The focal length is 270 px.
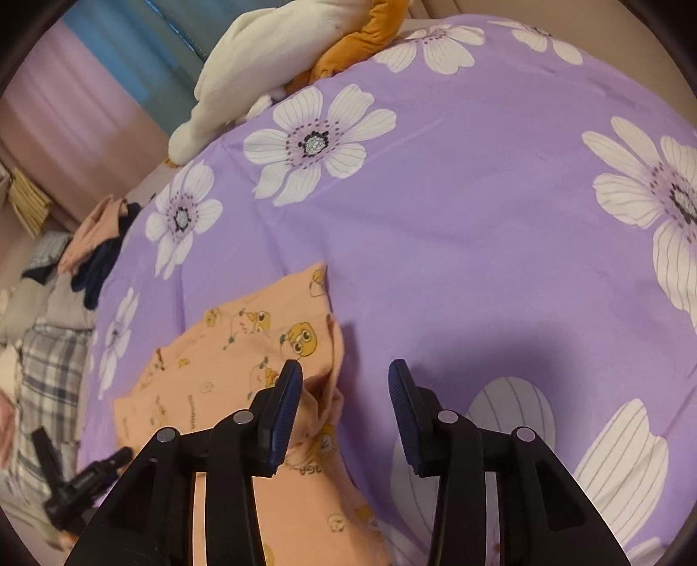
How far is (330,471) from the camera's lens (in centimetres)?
12.7

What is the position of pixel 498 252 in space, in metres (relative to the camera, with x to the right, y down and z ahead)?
(0.095, -0.030, 0.150)

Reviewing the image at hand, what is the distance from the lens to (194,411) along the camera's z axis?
0.638 feet

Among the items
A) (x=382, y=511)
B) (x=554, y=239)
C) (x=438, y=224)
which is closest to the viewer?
(x=382, y=511)

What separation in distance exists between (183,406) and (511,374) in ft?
0.86

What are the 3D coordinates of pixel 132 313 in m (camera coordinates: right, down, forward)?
(-0.452, 0.030, 0.429)

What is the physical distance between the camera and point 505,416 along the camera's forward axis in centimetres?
10.7

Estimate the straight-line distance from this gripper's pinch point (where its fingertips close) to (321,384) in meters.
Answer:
0.03

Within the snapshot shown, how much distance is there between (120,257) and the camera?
49.5 centimetres

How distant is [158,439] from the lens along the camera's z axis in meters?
0.06

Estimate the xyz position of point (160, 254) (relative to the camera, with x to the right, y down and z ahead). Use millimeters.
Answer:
(-389, -93, 455)

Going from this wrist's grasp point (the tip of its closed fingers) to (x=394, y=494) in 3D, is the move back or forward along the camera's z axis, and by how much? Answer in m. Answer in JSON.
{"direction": "back", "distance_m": 0.019}

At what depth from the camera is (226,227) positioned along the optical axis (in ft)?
1.15

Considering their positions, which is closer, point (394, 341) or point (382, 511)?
point (382, 511)

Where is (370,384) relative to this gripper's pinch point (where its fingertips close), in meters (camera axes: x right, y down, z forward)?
(0.012, 0.013, 0.020)

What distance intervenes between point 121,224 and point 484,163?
31.74 inches

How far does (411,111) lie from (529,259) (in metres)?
0.26

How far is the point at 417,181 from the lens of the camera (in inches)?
8.40

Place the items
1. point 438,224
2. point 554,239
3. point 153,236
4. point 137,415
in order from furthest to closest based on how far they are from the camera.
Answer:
point 153,236 > point 137,415 > point 438,224 > point 554,239

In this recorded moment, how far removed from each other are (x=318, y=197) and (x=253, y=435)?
0.25 metres

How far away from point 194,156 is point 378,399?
2.615 ft

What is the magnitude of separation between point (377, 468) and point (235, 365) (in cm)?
13.5

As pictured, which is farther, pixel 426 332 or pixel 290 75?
pixel 290 75

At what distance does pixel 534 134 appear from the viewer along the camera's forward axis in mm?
177

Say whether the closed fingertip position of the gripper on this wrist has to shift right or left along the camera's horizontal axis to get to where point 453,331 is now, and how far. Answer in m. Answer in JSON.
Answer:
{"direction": "right", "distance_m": 0.058}

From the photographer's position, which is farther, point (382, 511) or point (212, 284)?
point (212, 284)

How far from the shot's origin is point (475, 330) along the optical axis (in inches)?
5.35
